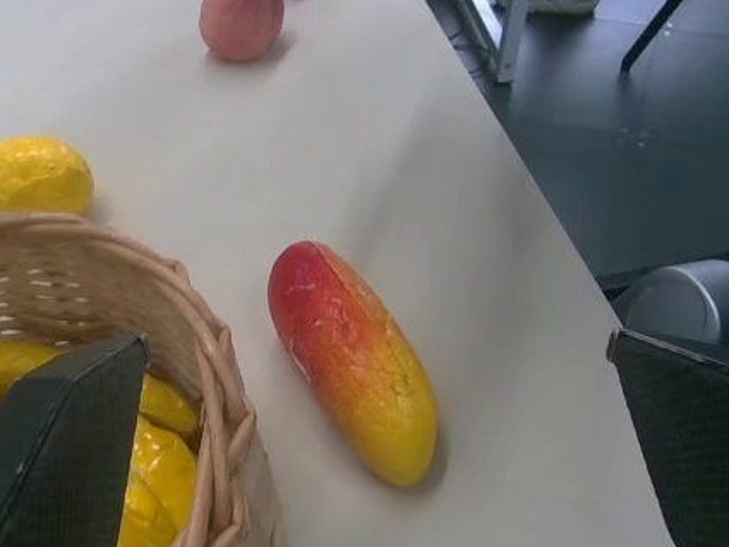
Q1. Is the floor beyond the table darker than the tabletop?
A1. Yes, the floor is dark while the tabletop is pale.

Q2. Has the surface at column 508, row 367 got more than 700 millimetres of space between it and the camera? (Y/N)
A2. N

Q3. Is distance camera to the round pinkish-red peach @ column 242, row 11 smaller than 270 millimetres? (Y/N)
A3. N

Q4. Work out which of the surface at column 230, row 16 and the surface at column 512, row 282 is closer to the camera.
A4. the surface at column 512, row 282

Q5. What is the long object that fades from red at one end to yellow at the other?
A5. It looks like an artificial mango with a cracked, painted surface.

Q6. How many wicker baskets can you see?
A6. There is one wicker basket.

